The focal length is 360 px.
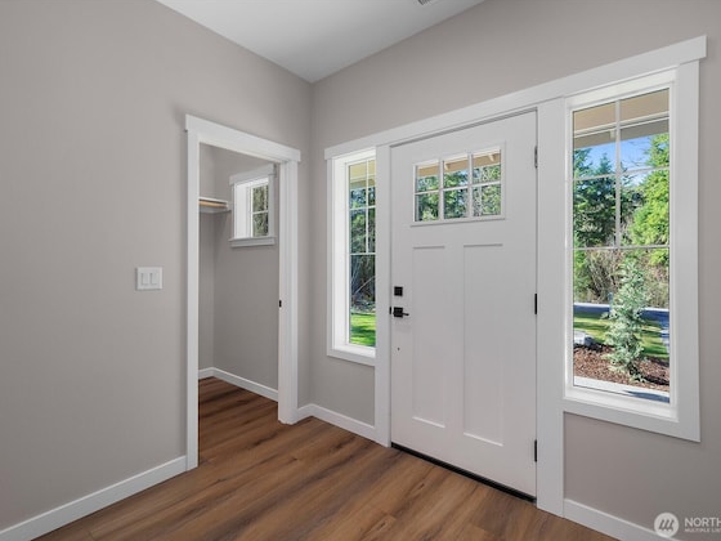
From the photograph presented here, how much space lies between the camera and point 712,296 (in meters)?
1.50

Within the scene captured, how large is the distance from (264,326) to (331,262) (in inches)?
42.1

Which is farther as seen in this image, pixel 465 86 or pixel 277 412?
pixel 277 412

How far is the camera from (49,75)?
1.74m

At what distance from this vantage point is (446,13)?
7.33 ft

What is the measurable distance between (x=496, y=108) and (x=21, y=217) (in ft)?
8.06

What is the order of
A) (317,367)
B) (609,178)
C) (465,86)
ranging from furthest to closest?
(317,367) > (465,86) > (609,178)

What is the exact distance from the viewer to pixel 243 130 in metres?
2.58

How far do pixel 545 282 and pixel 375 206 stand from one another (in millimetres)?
1263

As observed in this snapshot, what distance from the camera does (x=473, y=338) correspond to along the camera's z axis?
216 cm

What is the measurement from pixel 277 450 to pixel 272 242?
176 centimetres

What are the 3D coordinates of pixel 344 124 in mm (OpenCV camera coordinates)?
(-127, -1143, 2838)

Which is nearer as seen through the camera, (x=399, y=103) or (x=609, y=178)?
(x=609, y=178)

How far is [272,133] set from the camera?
2.77 m

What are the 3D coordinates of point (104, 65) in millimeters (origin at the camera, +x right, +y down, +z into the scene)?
(-1352, -1086, 1916)

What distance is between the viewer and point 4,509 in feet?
5.30

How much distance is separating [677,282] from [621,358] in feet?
1.81

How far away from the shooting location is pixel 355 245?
2.94m

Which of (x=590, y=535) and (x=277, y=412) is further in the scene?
(x=277, y=412)

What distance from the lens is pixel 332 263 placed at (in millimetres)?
2924

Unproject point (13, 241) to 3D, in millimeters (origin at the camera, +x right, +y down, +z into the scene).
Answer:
(-1574, -131, 1646)

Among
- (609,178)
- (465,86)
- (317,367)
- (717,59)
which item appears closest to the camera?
(717,59)

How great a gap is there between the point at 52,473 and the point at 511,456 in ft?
7.66
